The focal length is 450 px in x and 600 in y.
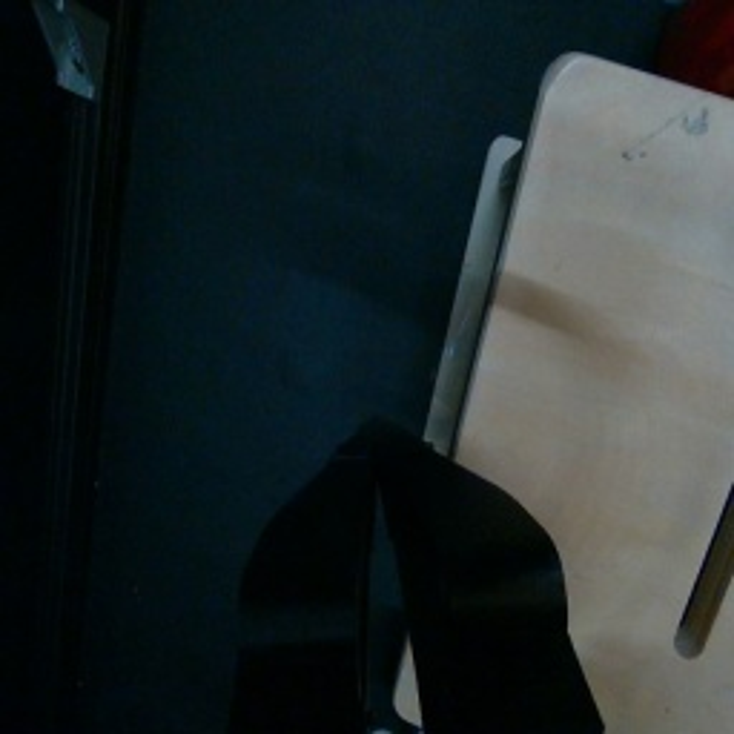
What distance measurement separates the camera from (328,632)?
70 mm

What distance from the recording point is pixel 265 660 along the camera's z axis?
0.069m

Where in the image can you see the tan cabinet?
(617, 316)

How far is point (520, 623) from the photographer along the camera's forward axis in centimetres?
7.1

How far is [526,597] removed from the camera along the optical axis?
0.071m

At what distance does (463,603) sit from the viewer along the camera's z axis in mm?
70
